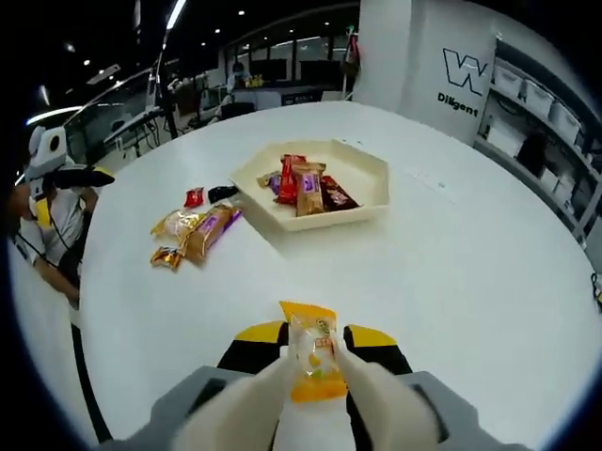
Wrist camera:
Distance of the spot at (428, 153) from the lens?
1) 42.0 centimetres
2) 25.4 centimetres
1)
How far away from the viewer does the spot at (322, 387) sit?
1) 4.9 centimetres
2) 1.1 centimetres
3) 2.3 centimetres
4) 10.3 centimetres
4)
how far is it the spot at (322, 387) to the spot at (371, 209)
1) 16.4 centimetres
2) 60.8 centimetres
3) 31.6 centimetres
1)
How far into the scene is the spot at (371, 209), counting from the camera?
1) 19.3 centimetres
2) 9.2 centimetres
1)
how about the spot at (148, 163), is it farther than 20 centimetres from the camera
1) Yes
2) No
1)
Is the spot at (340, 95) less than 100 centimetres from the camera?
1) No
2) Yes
1)
